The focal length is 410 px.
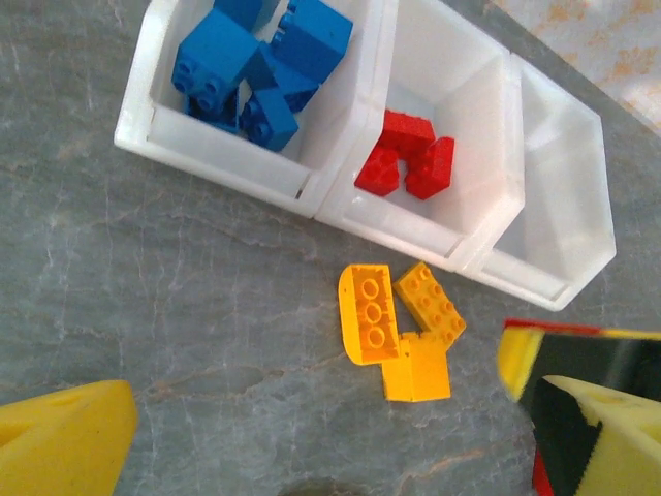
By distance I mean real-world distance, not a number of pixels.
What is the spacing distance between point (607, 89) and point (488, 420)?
0.551 m

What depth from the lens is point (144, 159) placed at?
24.5 cm

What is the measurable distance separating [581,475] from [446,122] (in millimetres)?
328

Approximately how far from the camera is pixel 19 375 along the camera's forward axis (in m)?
0.190

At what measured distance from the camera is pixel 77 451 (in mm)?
76

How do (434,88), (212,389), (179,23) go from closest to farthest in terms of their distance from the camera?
(179,23)
(212,389)
(434,88)

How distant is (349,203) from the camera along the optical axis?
0.255m

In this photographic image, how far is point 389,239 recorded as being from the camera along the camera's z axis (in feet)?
0.905

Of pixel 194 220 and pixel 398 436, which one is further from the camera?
pixel 398 436

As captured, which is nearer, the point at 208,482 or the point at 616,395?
the point at 616,395

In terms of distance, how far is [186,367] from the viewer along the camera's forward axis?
0.226 m

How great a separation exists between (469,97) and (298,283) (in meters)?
0.215

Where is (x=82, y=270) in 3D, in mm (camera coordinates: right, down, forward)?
(-129, 11, 214)

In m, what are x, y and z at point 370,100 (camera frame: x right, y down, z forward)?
(0.026, -0.086, 0.237)

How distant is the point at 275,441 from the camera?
9.35 inches

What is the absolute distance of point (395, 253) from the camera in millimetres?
318

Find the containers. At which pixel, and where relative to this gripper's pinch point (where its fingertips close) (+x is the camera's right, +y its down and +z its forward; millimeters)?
(222, 155), offset (-59, -87, 134)

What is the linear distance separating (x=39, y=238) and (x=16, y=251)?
0.040 feet
